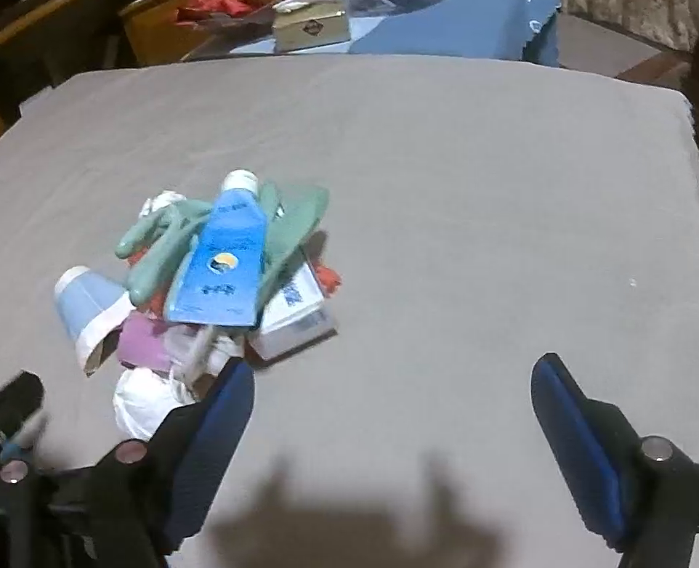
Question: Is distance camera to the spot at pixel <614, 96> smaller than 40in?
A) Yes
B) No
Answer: A

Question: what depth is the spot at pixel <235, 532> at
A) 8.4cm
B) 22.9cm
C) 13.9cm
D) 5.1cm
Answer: B

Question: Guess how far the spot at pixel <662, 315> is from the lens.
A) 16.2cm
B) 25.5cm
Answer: B

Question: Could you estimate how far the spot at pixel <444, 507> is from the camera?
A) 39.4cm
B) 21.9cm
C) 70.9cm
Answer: B

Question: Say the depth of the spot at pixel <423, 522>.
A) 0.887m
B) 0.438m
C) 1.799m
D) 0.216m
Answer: D

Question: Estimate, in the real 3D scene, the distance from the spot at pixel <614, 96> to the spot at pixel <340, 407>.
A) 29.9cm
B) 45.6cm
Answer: B

